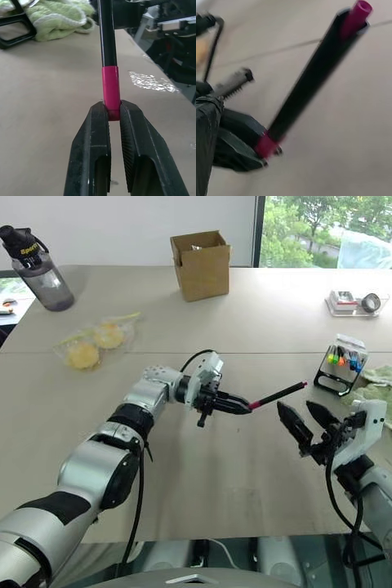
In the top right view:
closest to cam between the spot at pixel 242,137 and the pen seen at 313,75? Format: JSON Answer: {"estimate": "pen seen at 313,75"}
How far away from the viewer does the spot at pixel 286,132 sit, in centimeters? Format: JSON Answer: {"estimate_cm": 16.1}
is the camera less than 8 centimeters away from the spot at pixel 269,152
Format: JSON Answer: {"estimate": false}
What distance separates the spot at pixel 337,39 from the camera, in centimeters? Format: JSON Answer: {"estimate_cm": 11.7}
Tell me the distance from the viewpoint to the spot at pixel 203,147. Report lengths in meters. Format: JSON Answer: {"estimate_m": 0.085}
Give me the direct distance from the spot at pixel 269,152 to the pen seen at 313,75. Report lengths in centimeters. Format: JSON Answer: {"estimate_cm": 6.1}
